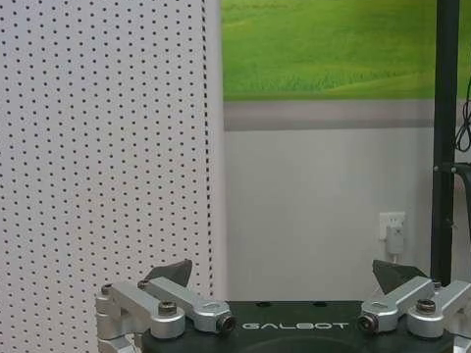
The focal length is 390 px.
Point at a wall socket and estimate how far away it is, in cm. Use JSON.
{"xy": [395, 220], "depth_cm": 118.4}
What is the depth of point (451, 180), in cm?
104.8
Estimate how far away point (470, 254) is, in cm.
123.2
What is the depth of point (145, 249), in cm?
58.6
